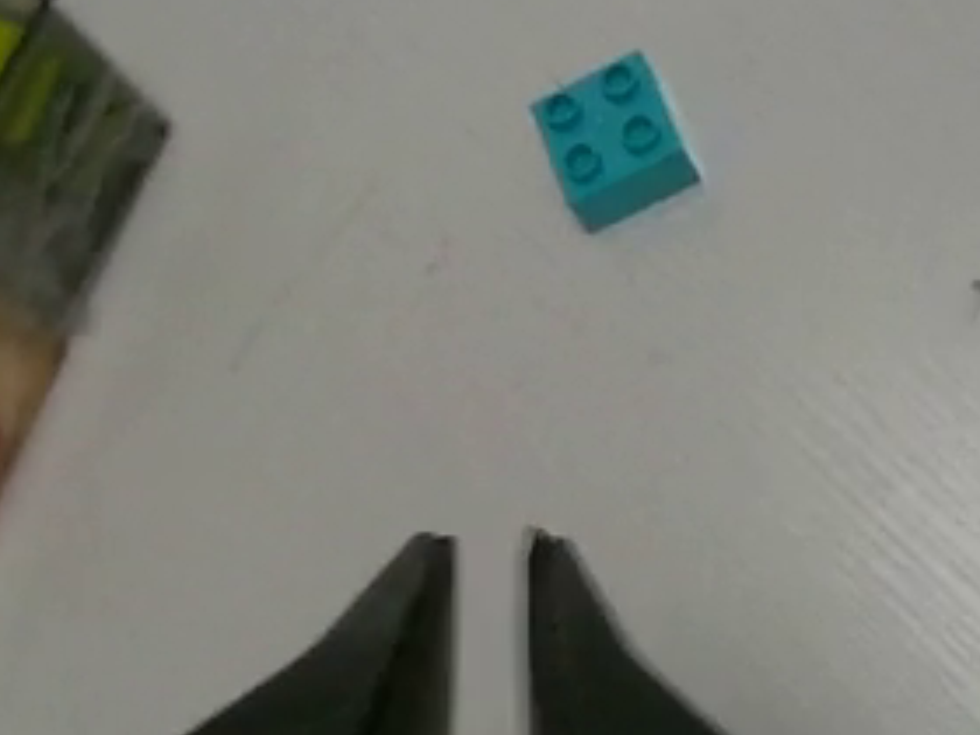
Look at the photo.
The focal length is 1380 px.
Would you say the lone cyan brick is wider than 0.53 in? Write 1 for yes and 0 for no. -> 1
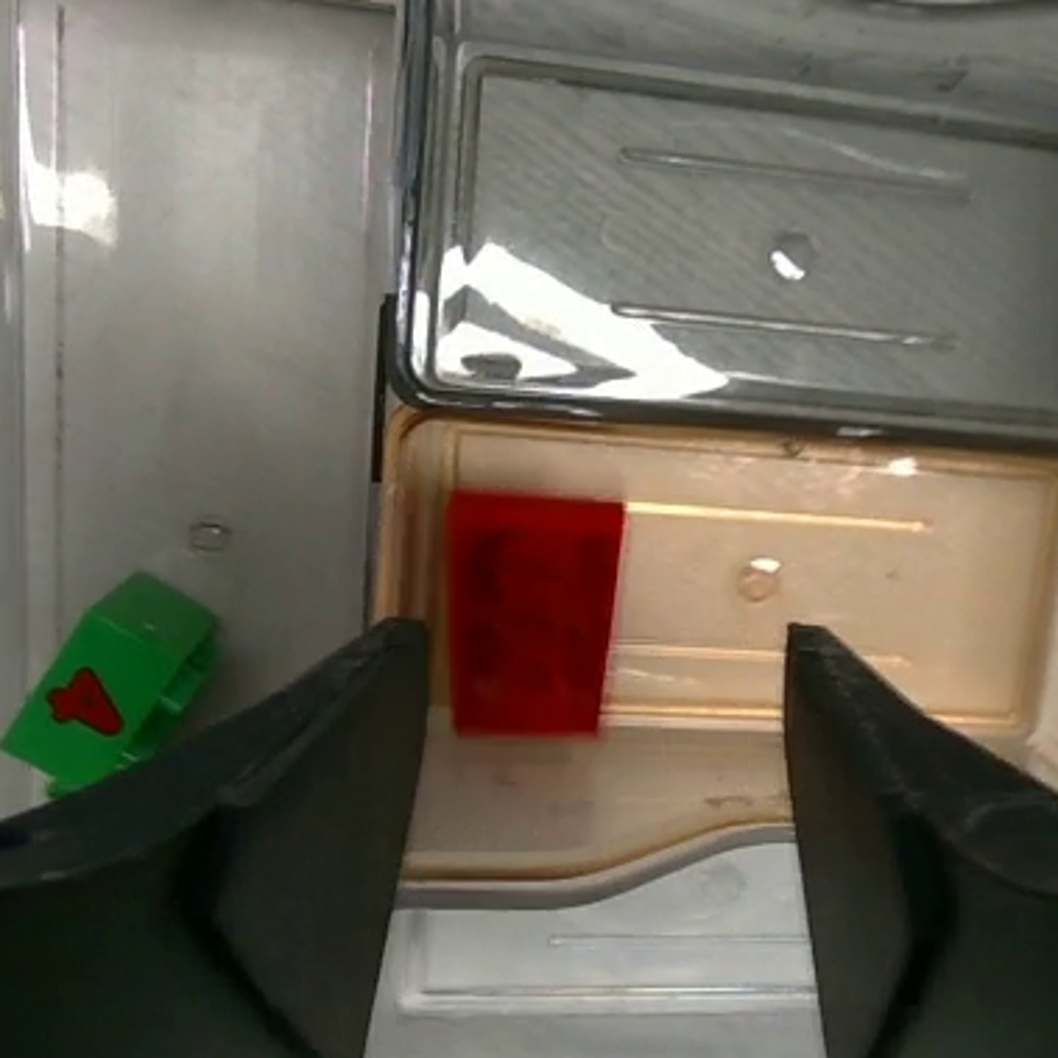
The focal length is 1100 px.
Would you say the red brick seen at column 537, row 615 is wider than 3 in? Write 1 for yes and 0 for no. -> 0
